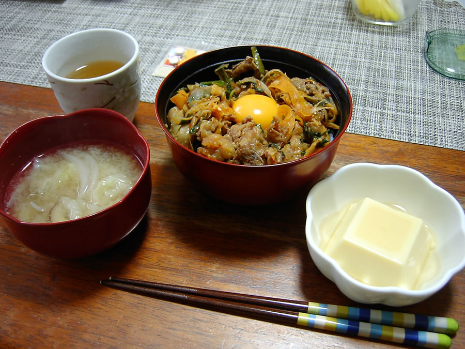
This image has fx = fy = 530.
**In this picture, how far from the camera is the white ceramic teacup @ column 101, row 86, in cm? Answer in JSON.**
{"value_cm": 42.2}

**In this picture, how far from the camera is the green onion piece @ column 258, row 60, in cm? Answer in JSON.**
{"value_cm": 44.1}

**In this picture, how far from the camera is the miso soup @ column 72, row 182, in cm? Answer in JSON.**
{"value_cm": 38.9}

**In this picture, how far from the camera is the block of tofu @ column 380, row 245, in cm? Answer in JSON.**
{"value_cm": 35.1}

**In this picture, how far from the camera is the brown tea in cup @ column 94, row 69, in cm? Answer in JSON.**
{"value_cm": 46.7}

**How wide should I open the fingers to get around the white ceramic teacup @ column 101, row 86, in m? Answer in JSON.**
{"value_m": 0.084}

